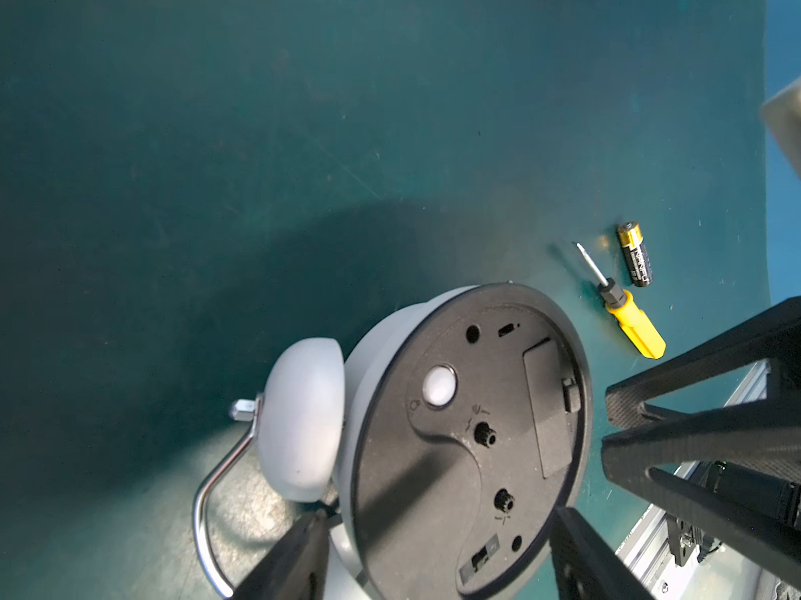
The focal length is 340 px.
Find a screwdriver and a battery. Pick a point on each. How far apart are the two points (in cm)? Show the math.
Screwdriver: pixel (619, 301), depth ≈ 23.8 cm
Battery: pixel (629, 231), depth ≈ 24.4 cm
Offset in the image plane ≈ 4.8 cm
Depth offset = 24.4 - 23.8 = 0.6 cm
Distance = √(offset in the image plane² + depth offset²) = √(4.8² + 0.6²) = 4.8 cm
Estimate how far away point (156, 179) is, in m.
0.105
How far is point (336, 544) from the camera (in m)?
0.118
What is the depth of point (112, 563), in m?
0.106
